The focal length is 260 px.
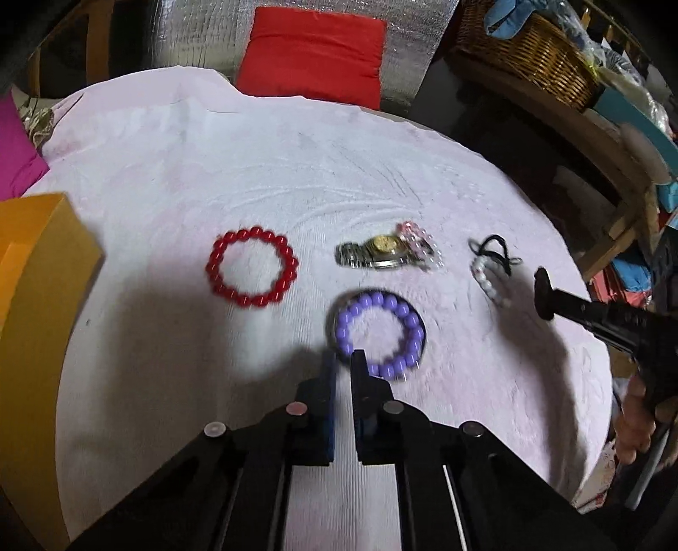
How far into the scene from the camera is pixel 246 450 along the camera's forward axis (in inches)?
2.58

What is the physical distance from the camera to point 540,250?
30.4cm

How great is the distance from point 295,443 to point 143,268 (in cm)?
15.7

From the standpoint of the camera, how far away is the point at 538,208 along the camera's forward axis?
16.69 inches

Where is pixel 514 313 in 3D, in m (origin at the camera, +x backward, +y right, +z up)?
(-0.211, 0.172, -0.021)

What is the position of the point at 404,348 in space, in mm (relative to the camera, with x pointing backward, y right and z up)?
(-158, 41, -36)

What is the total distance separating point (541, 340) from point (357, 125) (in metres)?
0.397

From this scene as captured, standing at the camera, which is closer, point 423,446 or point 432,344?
point 423,446

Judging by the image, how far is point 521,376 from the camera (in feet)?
0.557

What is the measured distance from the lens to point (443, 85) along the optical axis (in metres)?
0.691

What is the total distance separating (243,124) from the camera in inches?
11.53

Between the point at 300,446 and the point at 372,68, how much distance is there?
836mm

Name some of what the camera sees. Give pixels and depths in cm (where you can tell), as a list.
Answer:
- wicker basket (530,55)
- purple bead bracelet (378,334)
- round tabletop (297,170): 24.0 cm
- red cushion (314,51)

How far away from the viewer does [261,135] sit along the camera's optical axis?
0.278 metres

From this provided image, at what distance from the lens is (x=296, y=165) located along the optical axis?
0.807 feet

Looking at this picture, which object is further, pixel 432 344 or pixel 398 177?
pixel 398 177

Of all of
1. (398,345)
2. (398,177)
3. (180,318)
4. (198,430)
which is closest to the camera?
(198,430)

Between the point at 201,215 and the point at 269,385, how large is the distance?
0.457 ft
